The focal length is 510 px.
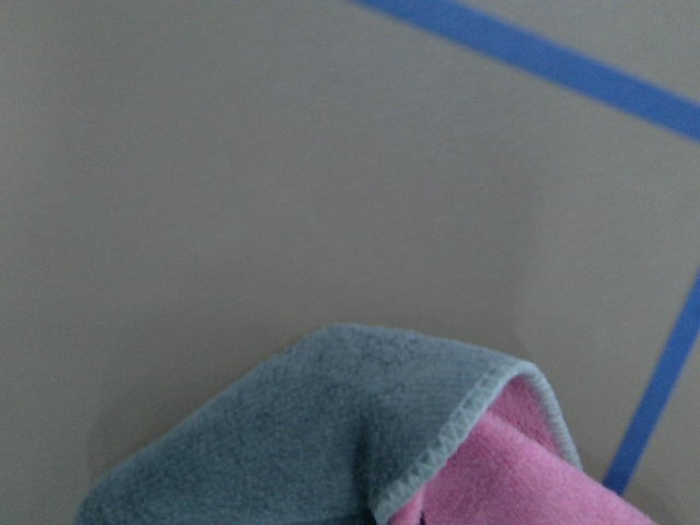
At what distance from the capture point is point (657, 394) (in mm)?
179

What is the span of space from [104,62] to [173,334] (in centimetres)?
7.9

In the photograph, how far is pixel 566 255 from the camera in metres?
0.164

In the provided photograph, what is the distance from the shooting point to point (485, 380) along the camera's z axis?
0.137 meters

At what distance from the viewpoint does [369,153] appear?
0.150 m

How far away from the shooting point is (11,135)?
0.138 metres

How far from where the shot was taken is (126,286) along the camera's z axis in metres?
0.149

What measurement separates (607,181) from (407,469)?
0.108 m

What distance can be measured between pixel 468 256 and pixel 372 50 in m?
0.068

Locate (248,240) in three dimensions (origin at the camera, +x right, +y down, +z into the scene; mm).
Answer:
(-31, -6, 151)

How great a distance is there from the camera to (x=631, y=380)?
176 millimetres

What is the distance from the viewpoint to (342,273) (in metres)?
0.156

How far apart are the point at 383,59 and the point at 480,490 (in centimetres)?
13.0

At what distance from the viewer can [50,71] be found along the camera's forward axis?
0.447 feet

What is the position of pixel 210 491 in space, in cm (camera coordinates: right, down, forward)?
(-4.1, 6.7, 14.6)

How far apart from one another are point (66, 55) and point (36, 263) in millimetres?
59

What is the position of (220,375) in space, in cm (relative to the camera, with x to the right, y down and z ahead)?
(-4.1, 3.6, 16.0)

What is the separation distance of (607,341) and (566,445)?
3.8 cm
